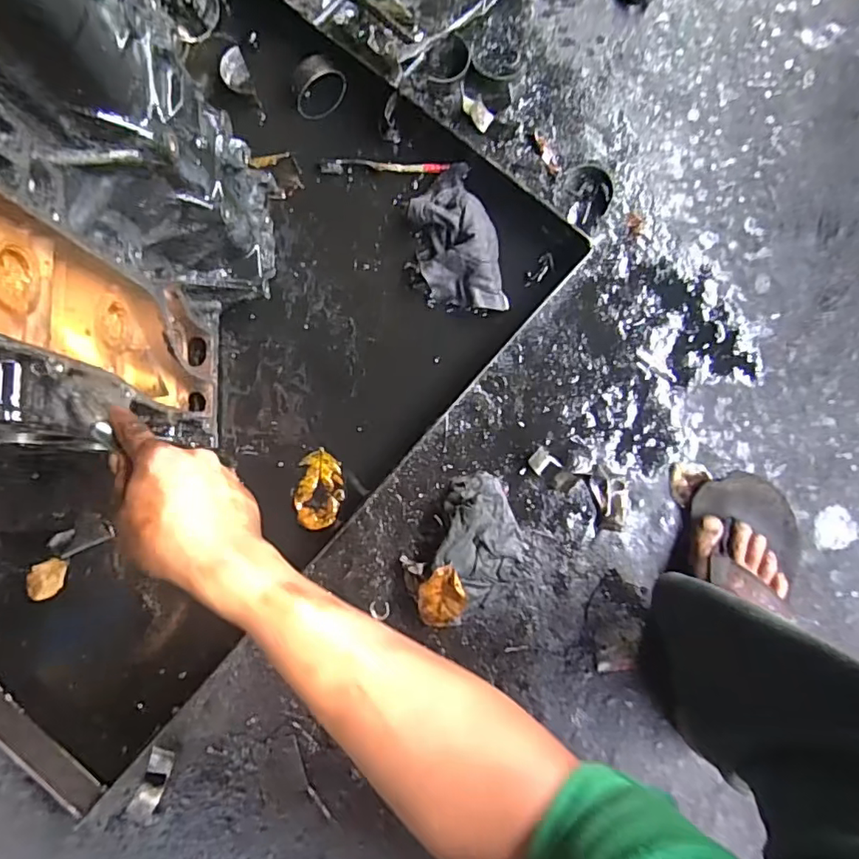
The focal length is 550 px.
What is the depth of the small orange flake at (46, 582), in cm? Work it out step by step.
Opposite edges: (46, 560), (46, 600)
True span: about 4.6 cm
Span in pixels = 600 - 560 = 40 px
Depth = focal length * true span / span in pixels = 550 * 4.6 / 40 = 63.2 cm
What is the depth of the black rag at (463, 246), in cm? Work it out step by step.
Opposite edges: (454, 163), (479, 312)
True span: about 17.4 cm
Span in pixels = sqrt((479 - 454)^2 + (312 - 163)^2) = 151 px
Depth = focal length * true span / span in pixels = 550 * 17.4 / 151 = 63.4 cm
